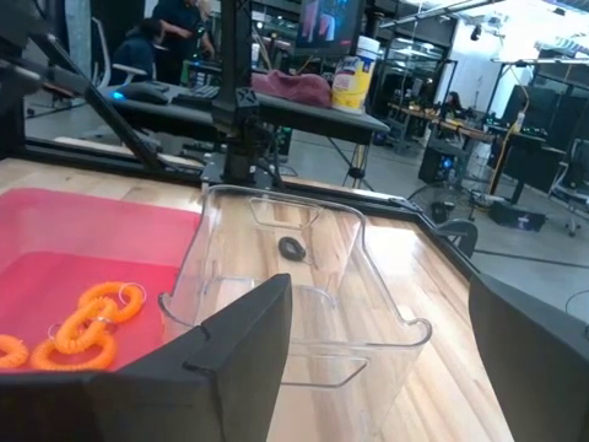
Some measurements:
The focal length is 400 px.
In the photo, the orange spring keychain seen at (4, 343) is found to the left of the gripper.
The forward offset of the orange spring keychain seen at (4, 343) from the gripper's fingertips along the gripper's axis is 0.139 m.
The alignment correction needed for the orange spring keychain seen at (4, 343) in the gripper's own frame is 0.257 m to the left and 0.125 m down.
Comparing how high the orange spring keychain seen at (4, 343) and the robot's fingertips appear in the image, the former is lower.
